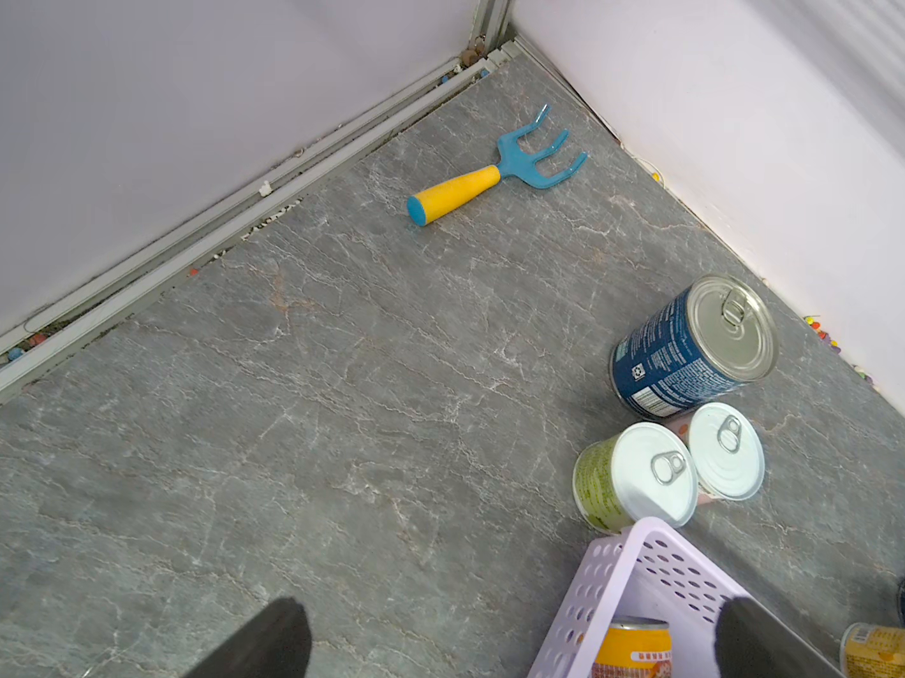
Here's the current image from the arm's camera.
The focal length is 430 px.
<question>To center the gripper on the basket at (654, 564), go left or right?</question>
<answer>right</answer>
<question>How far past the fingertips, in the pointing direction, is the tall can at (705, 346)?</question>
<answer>22.6 cm</answer>
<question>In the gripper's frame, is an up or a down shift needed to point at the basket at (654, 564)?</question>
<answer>down</answer>
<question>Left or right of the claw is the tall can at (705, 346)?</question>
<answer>right</answer>
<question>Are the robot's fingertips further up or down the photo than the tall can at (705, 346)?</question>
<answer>down</answer>
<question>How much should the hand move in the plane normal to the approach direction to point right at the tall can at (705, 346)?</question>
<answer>14.6 cm to the right, 3.5 cm down</answer>
